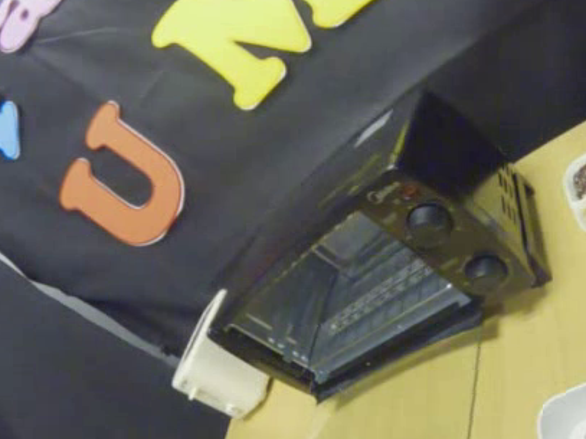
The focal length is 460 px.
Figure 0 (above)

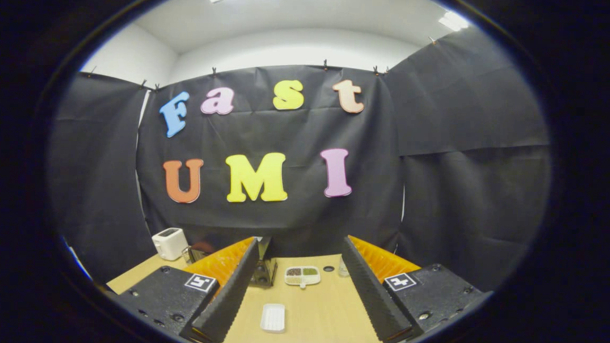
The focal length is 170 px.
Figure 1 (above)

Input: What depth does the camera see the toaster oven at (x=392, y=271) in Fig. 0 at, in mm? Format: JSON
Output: {"result_mm": 578}
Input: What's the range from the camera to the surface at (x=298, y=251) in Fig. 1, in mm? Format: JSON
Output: {"result_mm": 891}
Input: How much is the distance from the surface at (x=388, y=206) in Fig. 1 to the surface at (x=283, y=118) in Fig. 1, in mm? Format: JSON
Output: {"result_mm": 881}
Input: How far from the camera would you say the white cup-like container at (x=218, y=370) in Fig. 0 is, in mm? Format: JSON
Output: {"result_mm": 778}
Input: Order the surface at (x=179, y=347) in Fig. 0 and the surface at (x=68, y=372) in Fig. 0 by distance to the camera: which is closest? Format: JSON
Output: {"result": "surface at (x=68, y=372) in Fig. 0"}
